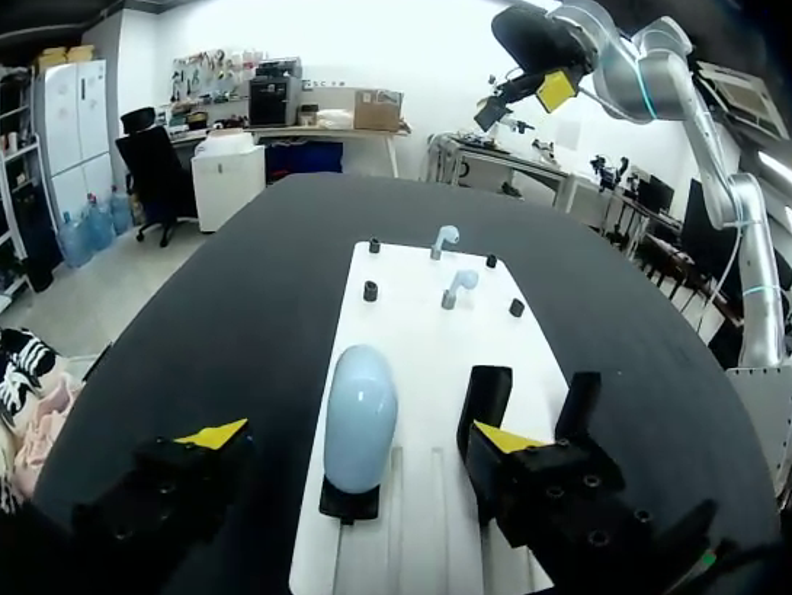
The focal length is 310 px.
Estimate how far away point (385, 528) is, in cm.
10.5
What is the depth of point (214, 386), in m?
0.17
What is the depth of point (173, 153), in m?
1.59
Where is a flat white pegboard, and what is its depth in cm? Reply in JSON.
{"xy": [419, 325], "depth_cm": 21.2}
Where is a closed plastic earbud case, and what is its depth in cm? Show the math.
Pixel: (361, 415)
Edge pixels: (327, 413), (394, 426)
Size in pixels = √((394 − 327)² + (426 − 413)²) = 68 px
True size ≈ 2.2 cm
Distance from the camera = focal length × true size ÷ size in pixels = 310 × 2.2 ÷ 68 = 10.0 cm
